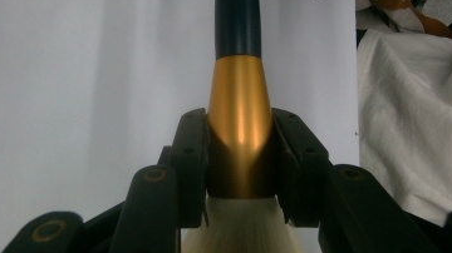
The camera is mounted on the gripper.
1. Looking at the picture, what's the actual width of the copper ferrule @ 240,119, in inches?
0.7
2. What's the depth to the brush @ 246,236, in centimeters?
7.1
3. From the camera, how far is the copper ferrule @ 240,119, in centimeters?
7.8
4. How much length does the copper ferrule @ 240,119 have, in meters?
0.041
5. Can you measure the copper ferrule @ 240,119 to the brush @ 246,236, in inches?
1.2
